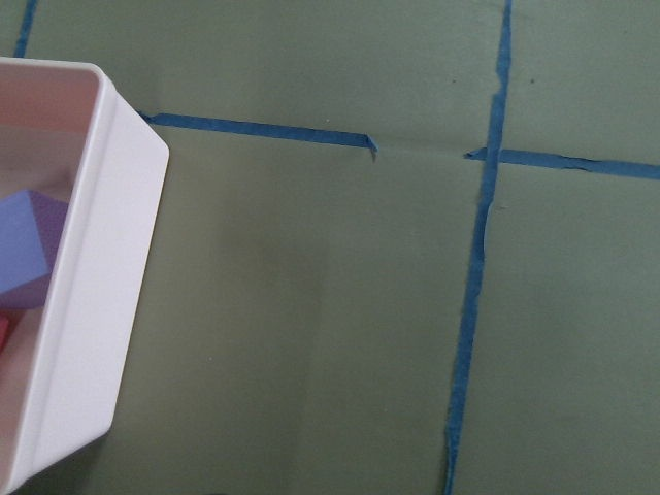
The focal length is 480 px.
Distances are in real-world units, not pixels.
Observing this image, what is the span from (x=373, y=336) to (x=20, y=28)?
0.402 m

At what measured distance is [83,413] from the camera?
0.308m

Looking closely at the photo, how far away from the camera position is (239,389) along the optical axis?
0.344 m

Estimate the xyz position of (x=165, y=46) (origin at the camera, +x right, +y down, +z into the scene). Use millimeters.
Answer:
(-136, -164, 392)

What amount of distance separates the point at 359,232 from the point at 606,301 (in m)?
0.174

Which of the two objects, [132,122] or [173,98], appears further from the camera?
[173,98]

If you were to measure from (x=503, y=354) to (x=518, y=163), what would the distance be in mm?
135

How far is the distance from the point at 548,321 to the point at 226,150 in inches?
10.47

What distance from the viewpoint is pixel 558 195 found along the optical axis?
0.335 meters

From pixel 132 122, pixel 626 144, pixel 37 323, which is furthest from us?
pixel 37 323

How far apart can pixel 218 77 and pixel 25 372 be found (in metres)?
0.273

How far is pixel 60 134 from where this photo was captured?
390 millimetres

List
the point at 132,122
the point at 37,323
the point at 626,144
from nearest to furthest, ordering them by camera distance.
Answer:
the point at 132,122
the point at 626,144
the point at 37,323

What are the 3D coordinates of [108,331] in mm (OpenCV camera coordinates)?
(-151, 58, 324)

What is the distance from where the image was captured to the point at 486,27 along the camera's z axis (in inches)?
14.13

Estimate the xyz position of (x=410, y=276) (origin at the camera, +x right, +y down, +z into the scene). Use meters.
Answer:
(0.057, 0.022, 0.340)

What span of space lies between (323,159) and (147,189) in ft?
0.428

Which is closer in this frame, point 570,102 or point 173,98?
point 570,102

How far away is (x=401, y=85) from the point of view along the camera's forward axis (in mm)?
361

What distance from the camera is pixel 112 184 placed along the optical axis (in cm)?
30.0

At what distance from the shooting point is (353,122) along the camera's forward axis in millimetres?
362

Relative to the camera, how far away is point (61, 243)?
0.264 metres

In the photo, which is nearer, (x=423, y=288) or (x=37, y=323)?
(x=423, y=288)
